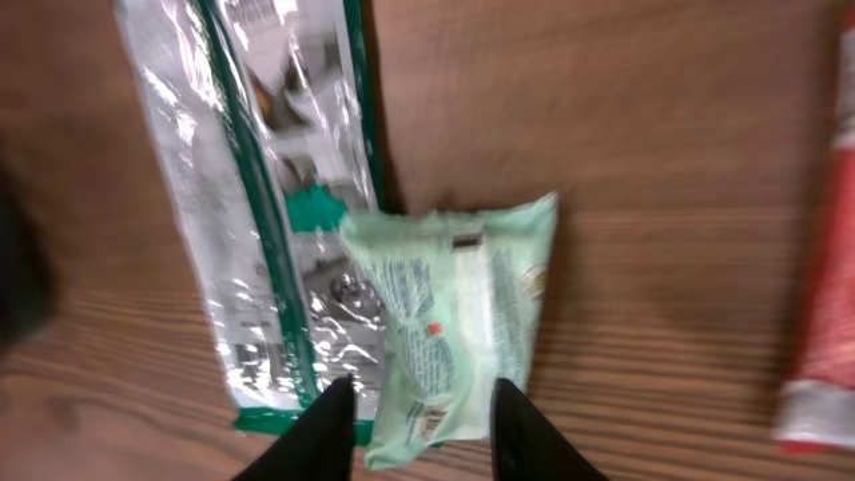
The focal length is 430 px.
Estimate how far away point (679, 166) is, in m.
0.151
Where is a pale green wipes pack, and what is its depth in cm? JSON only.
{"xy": [452, 266], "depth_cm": 15.4}
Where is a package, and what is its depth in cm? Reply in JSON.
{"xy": [250, 68], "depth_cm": 19.1}
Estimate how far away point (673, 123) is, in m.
0.148
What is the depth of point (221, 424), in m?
0.309
